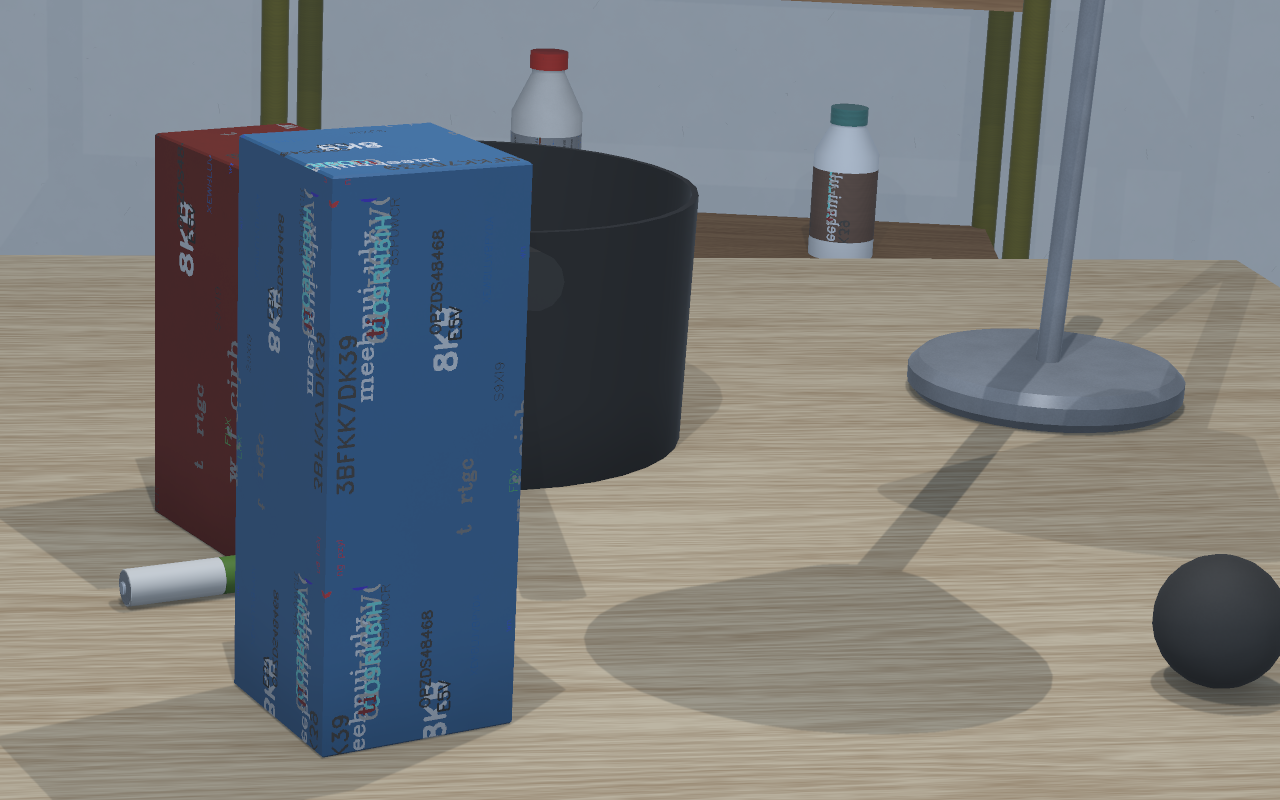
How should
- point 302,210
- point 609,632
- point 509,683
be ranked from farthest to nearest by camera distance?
point 609,632
point 509,683
point 302,210

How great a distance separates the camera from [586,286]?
1240 millimetres

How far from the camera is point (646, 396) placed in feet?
4.212

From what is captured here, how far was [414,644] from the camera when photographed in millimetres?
975

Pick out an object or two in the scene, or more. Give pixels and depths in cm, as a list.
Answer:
- box (379,430): 94.6 cm

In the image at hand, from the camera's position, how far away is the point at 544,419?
4.103 feet

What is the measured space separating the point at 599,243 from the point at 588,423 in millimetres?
81

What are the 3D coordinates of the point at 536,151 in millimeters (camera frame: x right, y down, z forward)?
(-50, -120, 1405)

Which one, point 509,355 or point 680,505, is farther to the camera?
point 680,505

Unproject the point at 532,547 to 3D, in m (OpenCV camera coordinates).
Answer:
(-0.044, 0.060, 1.185)

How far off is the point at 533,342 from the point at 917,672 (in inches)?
10.08

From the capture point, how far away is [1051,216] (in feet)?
12.512

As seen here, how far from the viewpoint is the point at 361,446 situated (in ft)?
3.097

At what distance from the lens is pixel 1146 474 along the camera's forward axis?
1323 mm

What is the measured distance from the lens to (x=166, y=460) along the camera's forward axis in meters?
1.189

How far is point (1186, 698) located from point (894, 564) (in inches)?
6.49

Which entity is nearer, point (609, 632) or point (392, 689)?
point (392, 689)

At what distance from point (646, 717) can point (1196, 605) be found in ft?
0.670
